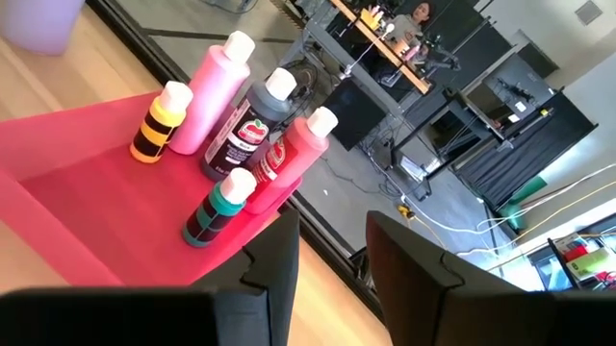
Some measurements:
- remaining TCP advance to the tall pink bottle located at (223, 72): 9.7 in
- end effector approach distance the pink-red tray located at (97, 207): 6.4 in
- depth at the yellow paint bottle located at (166, 115): 12.4 in
- sideways and up-down gripper shift to the tall pink bottle located at (223, 72): left: 3.9 in and up: 1.5 in
- the pink-red tray located at (97, 207) left/right of gripper: left
